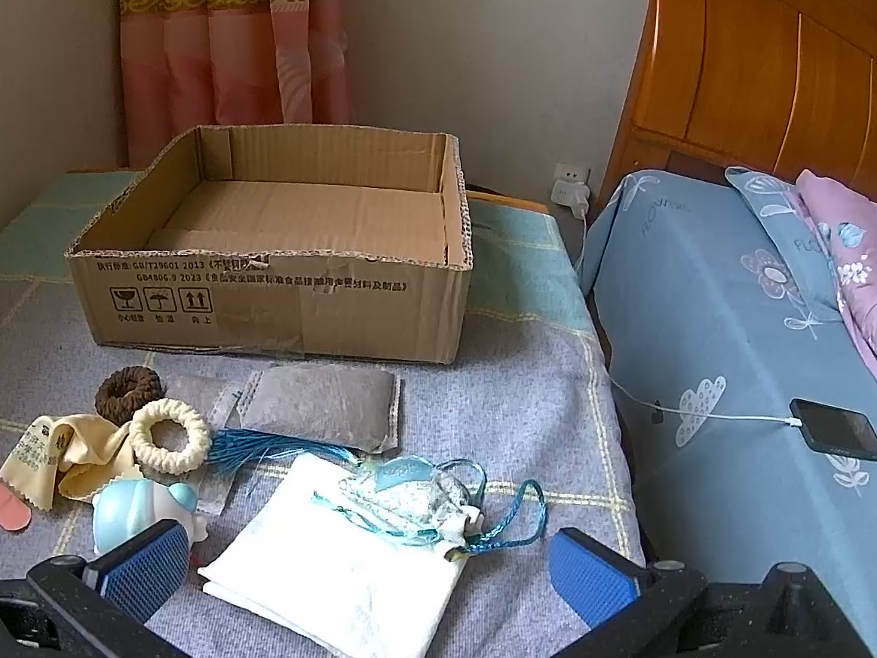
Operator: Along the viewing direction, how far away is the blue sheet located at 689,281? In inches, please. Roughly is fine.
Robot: Around 30 in.
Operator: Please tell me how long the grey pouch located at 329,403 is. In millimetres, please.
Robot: Around 92 mm.
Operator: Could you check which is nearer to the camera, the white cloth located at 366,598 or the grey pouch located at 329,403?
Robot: The white cloth.
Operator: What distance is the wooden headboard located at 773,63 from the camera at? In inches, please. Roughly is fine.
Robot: Around 31 in.
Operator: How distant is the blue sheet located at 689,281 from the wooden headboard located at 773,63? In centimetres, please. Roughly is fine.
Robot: Around 62 cm.
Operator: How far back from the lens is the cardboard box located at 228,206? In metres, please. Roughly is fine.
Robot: Around 0.48 m.
